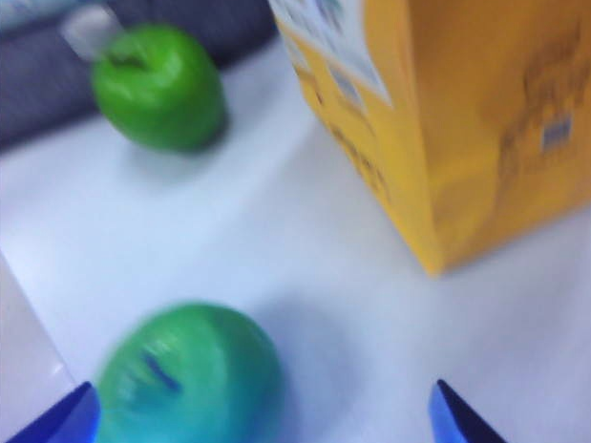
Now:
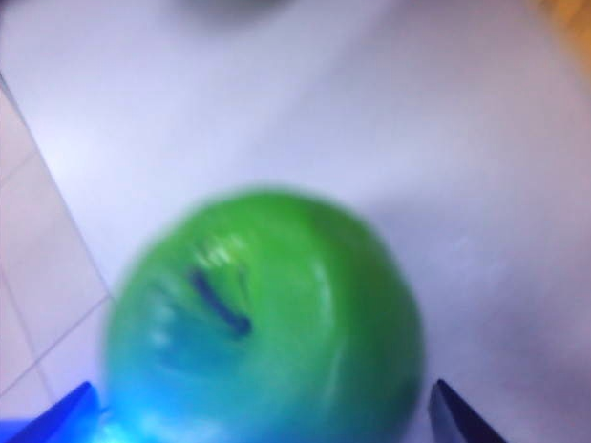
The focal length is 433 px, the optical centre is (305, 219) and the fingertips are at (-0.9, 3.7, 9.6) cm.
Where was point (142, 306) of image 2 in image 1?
[116, 381]
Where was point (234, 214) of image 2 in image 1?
[170, 320]
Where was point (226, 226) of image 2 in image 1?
[166, 329]
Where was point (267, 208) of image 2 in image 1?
[189, 315]
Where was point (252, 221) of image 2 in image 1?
[180, 324]
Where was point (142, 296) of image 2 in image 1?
[116, 374]
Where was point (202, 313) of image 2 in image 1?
[152, 381]
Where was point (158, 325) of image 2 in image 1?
[126, 390]
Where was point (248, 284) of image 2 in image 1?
[179, 361]
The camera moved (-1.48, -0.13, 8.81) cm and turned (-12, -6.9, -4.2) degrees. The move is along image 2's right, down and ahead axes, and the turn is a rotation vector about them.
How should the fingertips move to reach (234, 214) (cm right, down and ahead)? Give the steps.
In image 1: (170, 320)
Lens distortion: small
Without the rotation = (170, 320) rotated by (12, 6.9, 4.2) degrees = (225, 218)
Parallax in x = 225 - 234 = -9 px, too small to triangulate
Depth by eye ≈ 10.6 cm
Right of the camera = (x - centre x) × depth / focal length = (234 - 305) × 10.6 / 433 = -1.7 cm
Down from the camera = (y - centre y) × depth / focal length = (214 - 219) × 10.6 / 433 = -0.1 cm
From the fingertips = (right, down, depth) - fingertips = (-1.7, -0.1, 10.6) - (-0.9, 3.7, 9.6) = (-0.8, -3.8, 1.0) cm
Would the fingertips close on that exact spot? no
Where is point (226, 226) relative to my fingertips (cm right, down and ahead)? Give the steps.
In image 1: (166, 329)
Lens distortion: small
Without the rotation = (166, 329) rotated by (12, 6.9, 4.2) degrees = (221, 226)
Parallax in x = 221 - 226 = -5 px, too small to triangulate
Depth by eye ≈ 10.4 cm
Right of the camera = (x - centre x) × depth / focal length = (226 - 305) × 10.4 / 433 = -1.9 cm
Down from the camera = (y - centre y) × depth / focal length = (226 - 219) × 10.4 / 433 = 0.2 cm
From the fingertips = (right, down, depth) - fingertips = (-1.9, 0.2, 10.4) - (-0.9, 3.7, 9.6) = (-1.0, -3.5, 0.8) cm
Would the fingertips close on that exact spot? no
